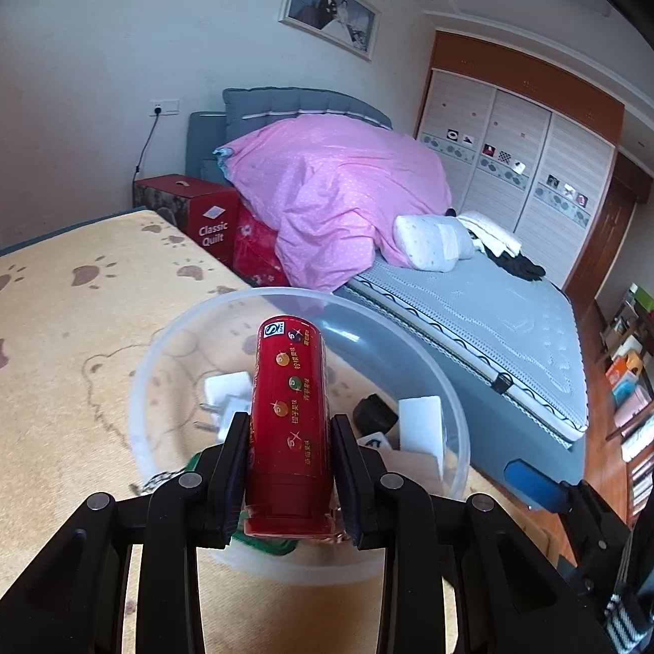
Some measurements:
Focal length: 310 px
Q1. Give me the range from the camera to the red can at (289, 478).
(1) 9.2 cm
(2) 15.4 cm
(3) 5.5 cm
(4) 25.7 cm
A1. 1

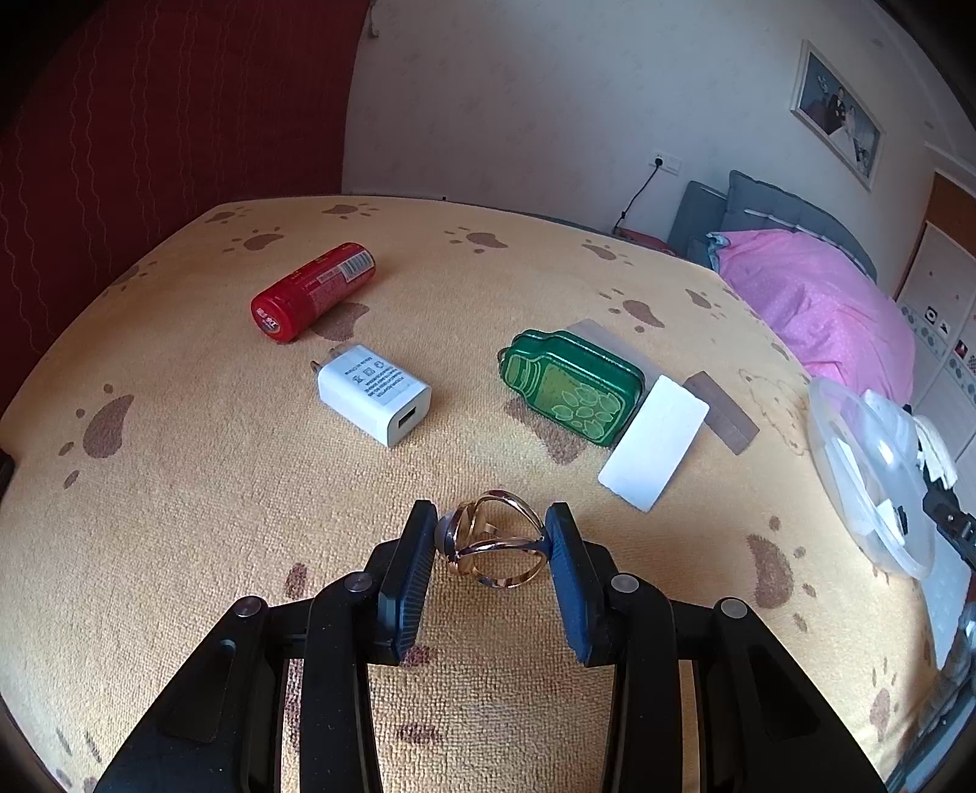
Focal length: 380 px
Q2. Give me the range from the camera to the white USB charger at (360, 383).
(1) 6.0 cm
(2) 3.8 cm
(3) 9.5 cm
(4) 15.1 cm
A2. 4

